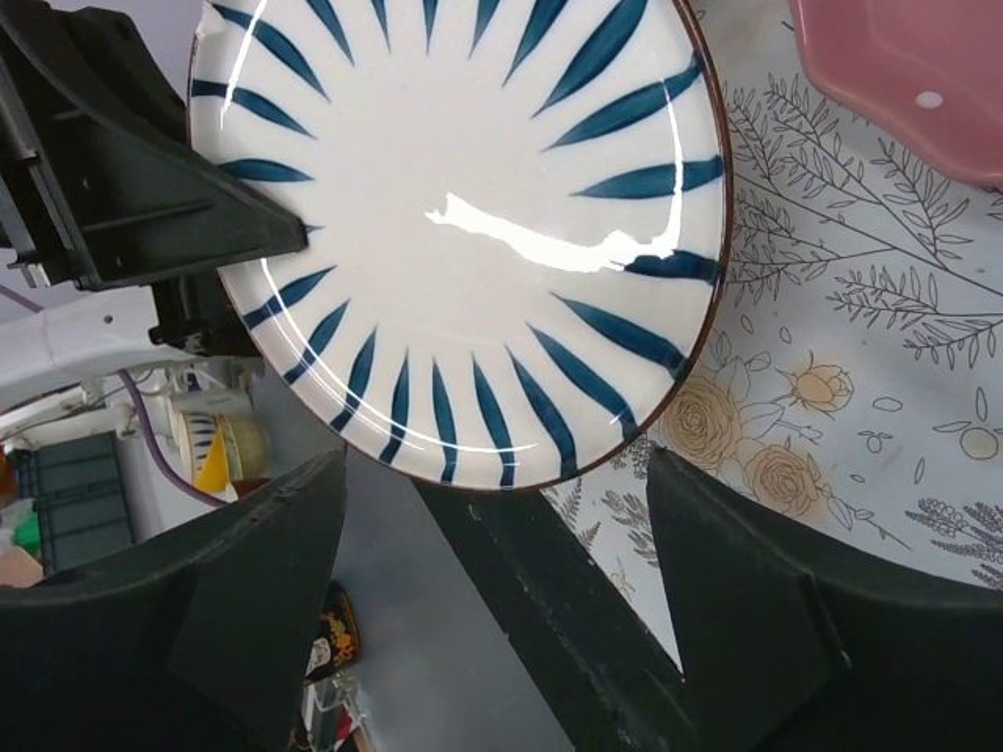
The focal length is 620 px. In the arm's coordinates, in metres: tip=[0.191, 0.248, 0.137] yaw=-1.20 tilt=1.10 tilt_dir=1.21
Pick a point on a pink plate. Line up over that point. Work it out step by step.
Pink plate: at (909, 79)
Going straight down, the gripper lands at: (649, 424)
Offset right in the image ≈ 0.033 m
Offset up in the image ≈ 0.093 m
Image right, in the arm's axes = (cos(yaw), sin(yaw)) = (cos(-1.20), sin(-1.20)) = (0.362, -0.932)
Image up, in the arm's axes = (-sin(yaw), cos(yaw)) = (0.932, 0.362)
Move = offset right * image right + offset up * image up = 0.033 * (0.362, -0.932) + 0.093 * (0.932, 0.362) = (0.099, 0.003) m
Target = tip + move = (0.191, 0.248) + (0.099, 0.003) = (0.290, 0.251) m
Distance to move = sqrt(0.099^2 + 0.003^2) = 0.099 m
Already lined up (within 0.02 m)? 0.099 >= 0.02, so no
